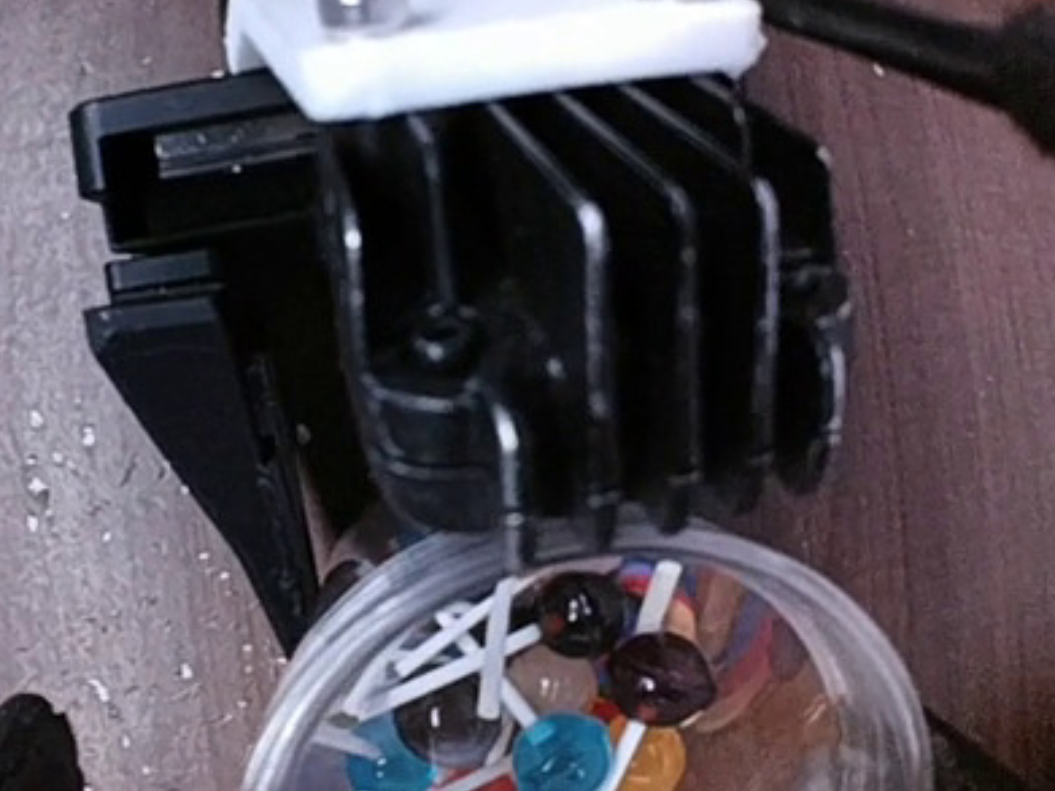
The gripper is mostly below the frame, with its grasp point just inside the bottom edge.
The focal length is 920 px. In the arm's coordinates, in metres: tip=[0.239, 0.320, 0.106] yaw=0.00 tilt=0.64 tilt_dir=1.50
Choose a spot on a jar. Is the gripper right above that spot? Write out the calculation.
Jar: at (578, 735)
Spot straight below the gripper: (445, 702)
Gap right in the picture ≈ 0.019 m
Gap up in the picture ≈ -0.005 m
Picture right, in the arm's axes = (cos(yaw), sin(yaw)) = (cos(0.00), sin(0.00)) = (1.000, 0.000)
Picture up, in the arm's axes = (-sin(yaw), cos(yaw)) = (0.000, 1.000)
Move = gap right × picture right + gap up × picture up = 0.019 × (1.000, 0.000) + (-0.005) × (0.000, 1.000) = (0.019, -0.005) m
Target = tip + move = (0.239, 0.320) + (0.019, -0.005) = (0.258, 0.315) m
Distance to move = √(0.019² + (-0.005)²) = 0.01965 m
Lined up (within 0.02 m)? 0.01965 < 0.02, so yes
